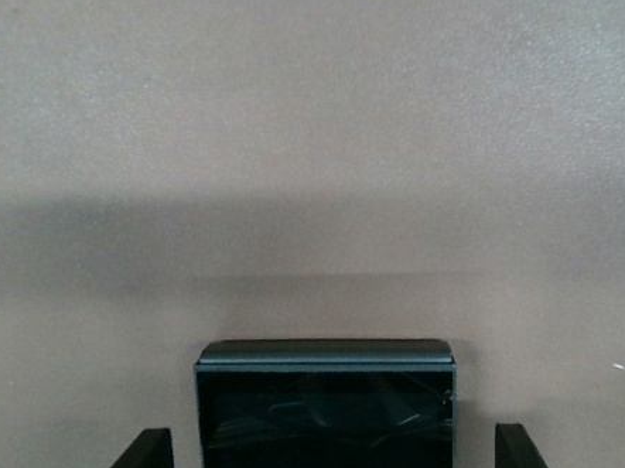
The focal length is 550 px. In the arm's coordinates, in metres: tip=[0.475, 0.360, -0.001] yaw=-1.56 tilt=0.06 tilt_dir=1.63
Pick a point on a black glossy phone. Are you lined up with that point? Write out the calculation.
Black glossy phone: pixel (324, 463)
Going straight down, the gripper lands at: (335, 436)
Error right in the image ≈ -0.001 m
Error up in the image ≈ 0.001 m
Image right, in the arm's axes = (cos(yaw), sin(yaw)) = (cos(-1.56), sin(-1.56)) = (0.011, -1.000)
Image up, in the arm's axes = (-sin(yaw), cos(yaw)) = (1.000, 0.011)
Move = error right × image right + error up × image up = -0.001 × (0.011, -1.000) + 0.001 × (1.000, 0.011) = (0.001, 0.001) m
New position = tip + move = (0.475, 0.360) + (0.001, 0.001) = (0.476, 0.361) m
Distance to move = √(0.001² + 0.001²) = 0.001 m
Lined up (within 0.02 m)? 0.001 < 0.02, so yes
